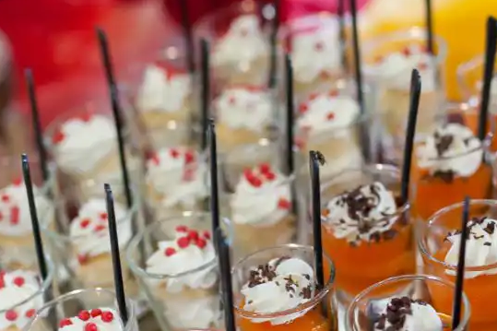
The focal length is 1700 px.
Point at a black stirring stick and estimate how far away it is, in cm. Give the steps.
Position in the image: (115, 112)
Endpoints: (101, 28), (130, 207)
Size in pixels = √((130 − 101)² + (207 − 28)²) = 181 px
Actual size ≈ 8.0 cm
Distance from the camera = focal length × actual size ÷ size in pixels = 1700 × 8.0 ÷ 181 = 75.1 cm
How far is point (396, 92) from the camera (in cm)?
85.3
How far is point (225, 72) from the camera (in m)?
0.932
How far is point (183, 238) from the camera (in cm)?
71.4
